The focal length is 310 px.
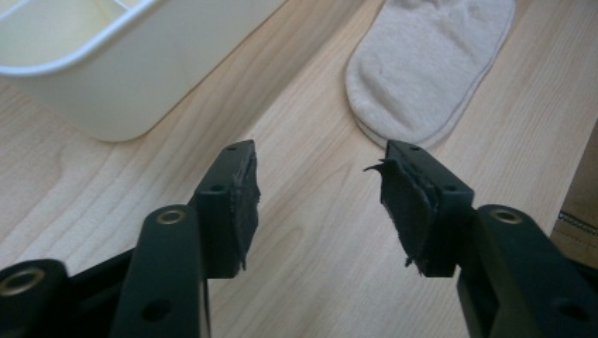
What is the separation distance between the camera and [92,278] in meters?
0.067

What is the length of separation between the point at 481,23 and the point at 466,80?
0.187ft

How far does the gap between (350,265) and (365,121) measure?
89 mm

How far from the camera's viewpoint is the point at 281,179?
7.02 inches

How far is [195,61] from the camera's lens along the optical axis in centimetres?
16.6

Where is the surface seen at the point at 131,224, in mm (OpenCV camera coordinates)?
(-89, 29, 161)

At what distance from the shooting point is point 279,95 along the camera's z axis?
195mm

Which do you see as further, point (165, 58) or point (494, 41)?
point (494, 41)

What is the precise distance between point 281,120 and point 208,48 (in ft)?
0.189

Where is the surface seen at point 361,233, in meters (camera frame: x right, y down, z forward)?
(0.036, 0.036, 0.175)

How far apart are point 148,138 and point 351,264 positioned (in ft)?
0.445

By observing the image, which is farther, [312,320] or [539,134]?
[539,134]

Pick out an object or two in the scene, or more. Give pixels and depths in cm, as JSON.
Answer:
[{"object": "sock", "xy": [432, 66], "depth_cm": 21.6}]

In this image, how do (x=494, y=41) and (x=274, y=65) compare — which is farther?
(x=494, y=41)

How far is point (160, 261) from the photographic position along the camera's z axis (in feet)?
0.198

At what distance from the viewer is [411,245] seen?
88 millimetres

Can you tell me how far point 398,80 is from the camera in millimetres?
208

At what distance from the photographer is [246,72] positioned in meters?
0.197
